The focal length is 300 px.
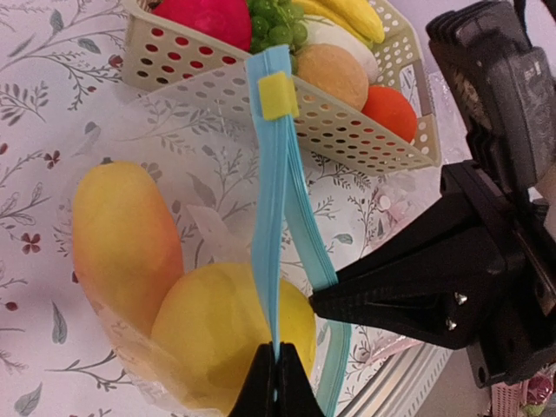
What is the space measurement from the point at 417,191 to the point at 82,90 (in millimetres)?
395

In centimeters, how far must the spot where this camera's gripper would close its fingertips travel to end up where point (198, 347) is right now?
2.7

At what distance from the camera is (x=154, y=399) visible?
158mm

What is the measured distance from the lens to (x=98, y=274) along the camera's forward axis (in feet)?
0.403

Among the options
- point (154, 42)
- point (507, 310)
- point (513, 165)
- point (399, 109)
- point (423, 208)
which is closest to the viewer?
point (513, 165)

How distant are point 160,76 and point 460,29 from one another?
0.577 ft

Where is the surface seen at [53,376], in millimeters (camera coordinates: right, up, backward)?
(-138, -107, -127)

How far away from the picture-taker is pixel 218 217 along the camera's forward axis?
0.211m

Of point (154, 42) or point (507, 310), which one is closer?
point (507, 310)

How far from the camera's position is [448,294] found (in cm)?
10.9

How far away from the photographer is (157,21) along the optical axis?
0.120 metres

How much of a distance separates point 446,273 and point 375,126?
0.141 metres

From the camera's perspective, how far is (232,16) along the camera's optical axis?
15.8 centimetres

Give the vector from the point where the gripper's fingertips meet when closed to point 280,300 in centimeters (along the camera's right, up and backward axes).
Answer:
(0.2, 1.4, -2.0)

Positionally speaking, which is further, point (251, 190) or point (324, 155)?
point (324, 155)

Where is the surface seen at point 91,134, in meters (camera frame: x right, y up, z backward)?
(-0.123, 0.047, -0.169)

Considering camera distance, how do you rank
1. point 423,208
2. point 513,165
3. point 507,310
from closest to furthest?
1. point 513,165
2. point 507,310
3. point 423,208

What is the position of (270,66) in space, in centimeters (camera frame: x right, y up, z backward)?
(-0.2, 4.9, -9.8)

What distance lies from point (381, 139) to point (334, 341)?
16.1 centimetres

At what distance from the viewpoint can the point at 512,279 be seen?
0.085 m

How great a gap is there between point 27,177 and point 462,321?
0.814 feet

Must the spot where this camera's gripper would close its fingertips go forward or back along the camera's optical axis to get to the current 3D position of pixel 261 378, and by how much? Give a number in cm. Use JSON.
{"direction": "back", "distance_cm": 2.3}

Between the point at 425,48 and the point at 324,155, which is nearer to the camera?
the point at 324,155

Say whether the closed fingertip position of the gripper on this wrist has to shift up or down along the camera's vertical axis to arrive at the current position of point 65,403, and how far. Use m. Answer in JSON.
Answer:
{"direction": "down", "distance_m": 0.075}

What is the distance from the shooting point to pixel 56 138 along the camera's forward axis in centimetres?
15.4

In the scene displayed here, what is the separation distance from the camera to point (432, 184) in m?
0.403
